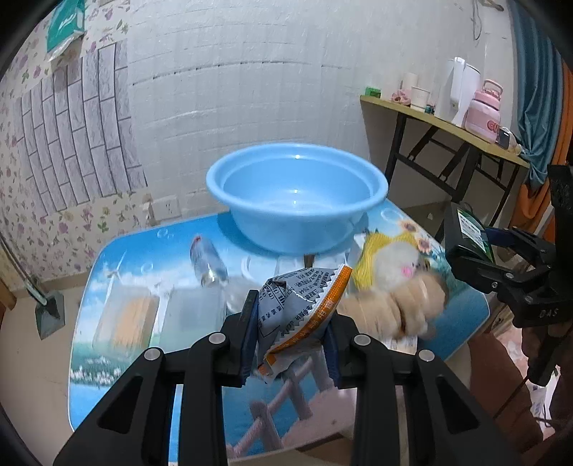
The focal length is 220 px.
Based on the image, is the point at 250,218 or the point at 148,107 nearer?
the point at 250,218

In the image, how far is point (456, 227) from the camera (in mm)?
144

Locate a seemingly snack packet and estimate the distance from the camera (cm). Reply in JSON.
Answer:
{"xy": [304, 305], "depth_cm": 8.4}

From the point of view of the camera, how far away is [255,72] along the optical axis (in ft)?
1.907

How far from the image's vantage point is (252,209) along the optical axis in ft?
0.690

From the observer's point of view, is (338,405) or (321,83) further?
(321,83)

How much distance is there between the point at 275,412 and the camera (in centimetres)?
14.5

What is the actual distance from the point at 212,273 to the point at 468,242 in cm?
24.8

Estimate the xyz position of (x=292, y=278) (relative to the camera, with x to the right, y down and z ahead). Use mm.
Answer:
(2, 17, 95)

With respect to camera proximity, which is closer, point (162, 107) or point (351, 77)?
point (162, 107)

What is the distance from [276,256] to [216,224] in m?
0.124

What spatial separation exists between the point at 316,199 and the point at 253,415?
35.5 centimetres

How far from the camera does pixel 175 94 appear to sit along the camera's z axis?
53.6cm

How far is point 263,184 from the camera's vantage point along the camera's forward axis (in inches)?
15.30

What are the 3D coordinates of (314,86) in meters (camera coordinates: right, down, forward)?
(0.100, -0.576, 0.673)

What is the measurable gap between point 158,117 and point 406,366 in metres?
0.834

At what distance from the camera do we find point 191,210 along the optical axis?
84.2cm

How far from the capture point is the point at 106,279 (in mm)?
243
